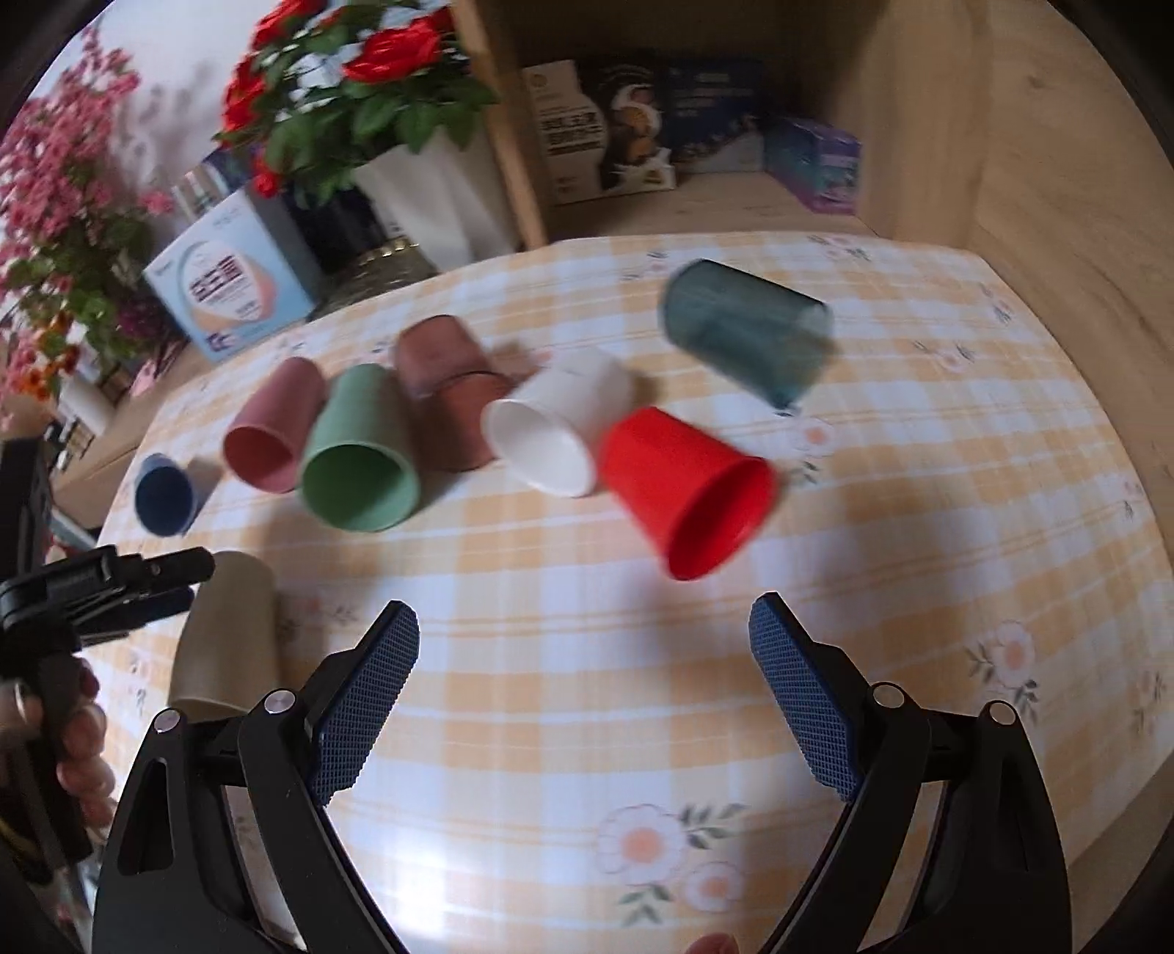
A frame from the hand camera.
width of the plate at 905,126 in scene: no plate in view
